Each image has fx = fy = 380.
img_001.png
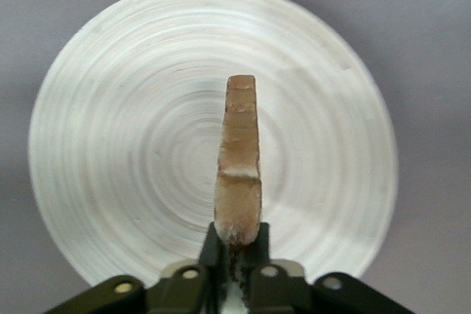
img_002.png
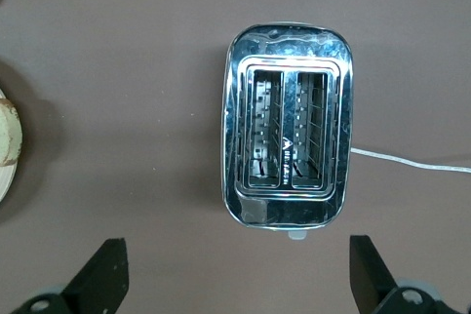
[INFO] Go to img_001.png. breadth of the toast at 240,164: 1.5 centimeters
